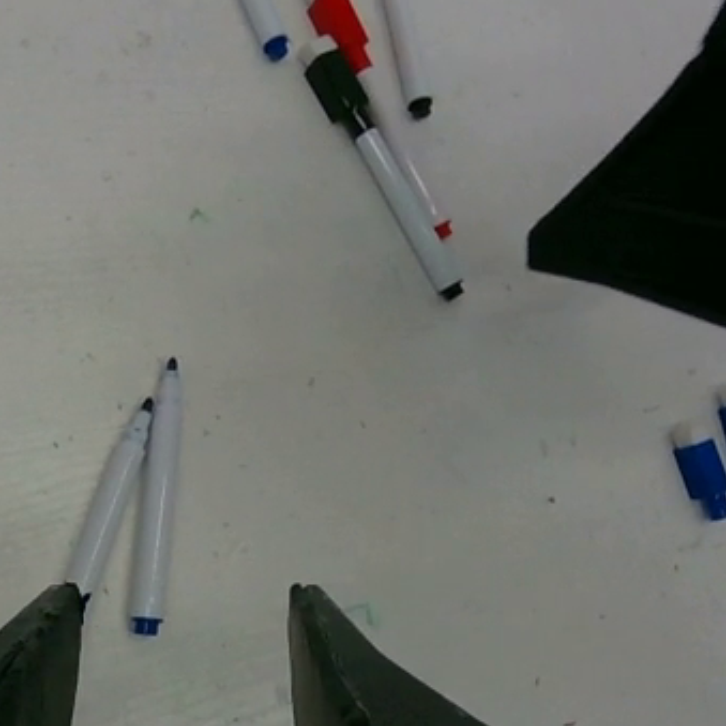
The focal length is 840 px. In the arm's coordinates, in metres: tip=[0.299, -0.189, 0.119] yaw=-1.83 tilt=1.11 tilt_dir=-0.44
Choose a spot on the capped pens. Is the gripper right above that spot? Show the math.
Capped pens: pixel (397, 180)
Going straight down, the gripper lands at: (86, 623)
Error right in the image ≈ 0.108 m
Error up in the image ≈ 0.165 m
Image right, in the arm's axes = (cos(yaw), sin(yaw)) = (cos(-1.83), sin(-1.83)) = (-0.256, -0.967)
Image up, in the arm's axes = (-sin(yaw), cos(yaw)) = (0.967, -0.256)
Move = error right × image right + error up × image up = 0.108 × (-0.256, -0.967) + 0.165 × (0.967, -0.256) = (0.132, -0.147) m
Target = tip + move = (0.299, -0.189) + (0.132, -0.147) = (0.431, -0.336) m
Distance to move = √(0.132² + (-0.147)²) = 0.198 m
Lined up (within 0.02 m)? 0.198 ≥ 0.02, so no
